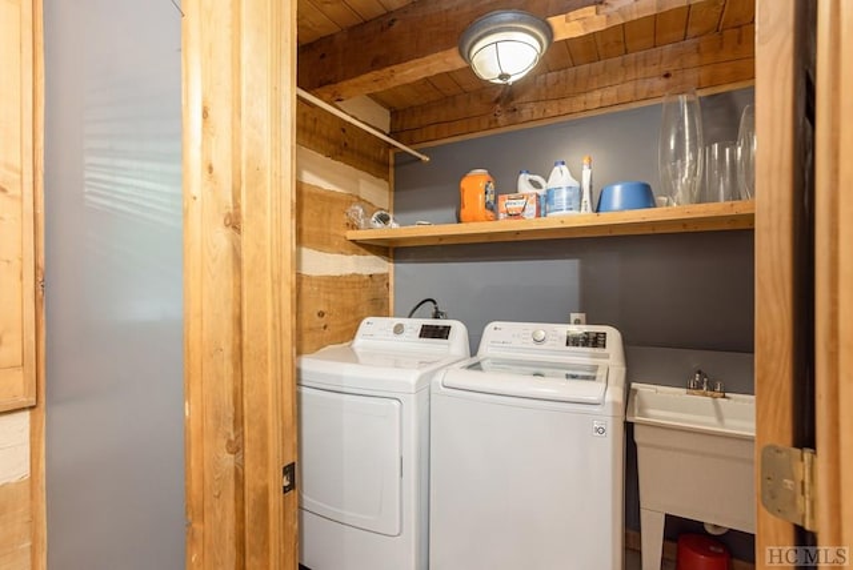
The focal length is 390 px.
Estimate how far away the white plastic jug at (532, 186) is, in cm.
189.9
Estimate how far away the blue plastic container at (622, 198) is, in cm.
161.4
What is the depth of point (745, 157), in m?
1.512
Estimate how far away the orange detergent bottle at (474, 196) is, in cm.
199.9
